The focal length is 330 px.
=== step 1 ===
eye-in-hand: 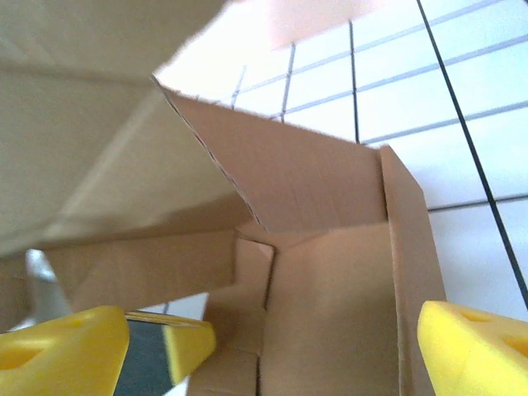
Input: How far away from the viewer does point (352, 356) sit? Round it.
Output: 9 inches
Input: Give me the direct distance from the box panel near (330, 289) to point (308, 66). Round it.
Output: 15 inches
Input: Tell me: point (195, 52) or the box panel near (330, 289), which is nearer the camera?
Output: The box panel near (330, 289)
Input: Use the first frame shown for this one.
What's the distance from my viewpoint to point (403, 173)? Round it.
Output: 9 inches
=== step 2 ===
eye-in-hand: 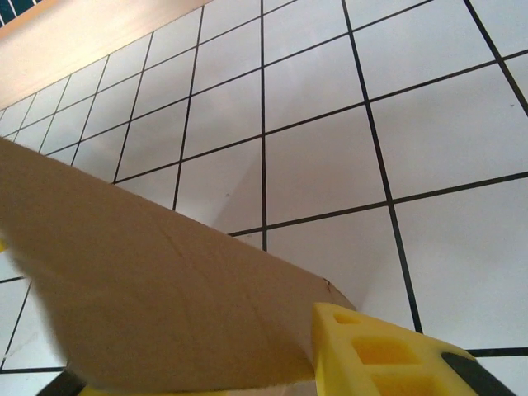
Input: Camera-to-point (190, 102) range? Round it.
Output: 16 inches
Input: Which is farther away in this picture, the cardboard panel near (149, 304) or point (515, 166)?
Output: Point (515, 166)
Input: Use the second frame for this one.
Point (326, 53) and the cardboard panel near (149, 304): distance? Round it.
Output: 13 inches
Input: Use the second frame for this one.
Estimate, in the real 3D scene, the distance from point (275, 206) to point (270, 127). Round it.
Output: 4 inches
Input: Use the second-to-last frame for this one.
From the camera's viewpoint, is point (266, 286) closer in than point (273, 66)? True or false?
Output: True
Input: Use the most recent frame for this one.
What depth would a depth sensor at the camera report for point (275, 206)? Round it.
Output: 11 inches
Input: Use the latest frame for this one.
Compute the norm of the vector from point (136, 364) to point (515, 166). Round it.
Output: 10 inches
